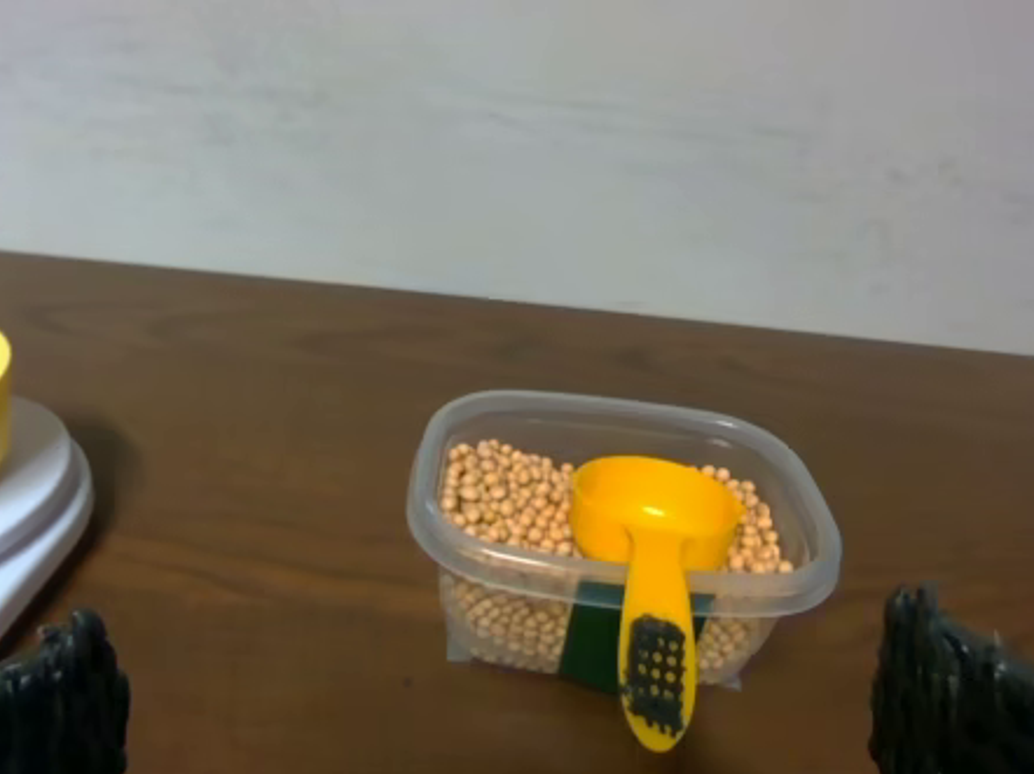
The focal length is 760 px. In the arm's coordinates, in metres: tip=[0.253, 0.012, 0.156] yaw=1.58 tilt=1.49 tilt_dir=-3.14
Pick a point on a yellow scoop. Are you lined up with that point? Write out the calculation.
Yellow scoop: pixel (642, 494)
Going straight down, the gripper lands: below the picture
Error right in the picture ≈ 0.074 m
Error up in the picture ≈ 0.196 m
Picture right, in the arm's axes = (cos(yaw), sin(yaw)) = (cos(1.58), sin(1.58)) = (-0.009, 1.000)
Picture up, in the arm's axes = (-sin(yaw), cos(yaw)) = (-1.000, -0.009)
Move = error right × picture right + error up × picture up = 0.074 × (-0.009, 1.000) + 0.196 × (-1.000, -0.009) = (-0.197, 0.072) m
Target = tip + move = (0.253, 0.012) + (-0.197, 0.072) = (0.056, 0.084) m
Distance to move = √((-0.197)² + 0.072²) = 0.210 m
Lined up (within 0.02 m)? 0.210 ≥ 0.02, so no
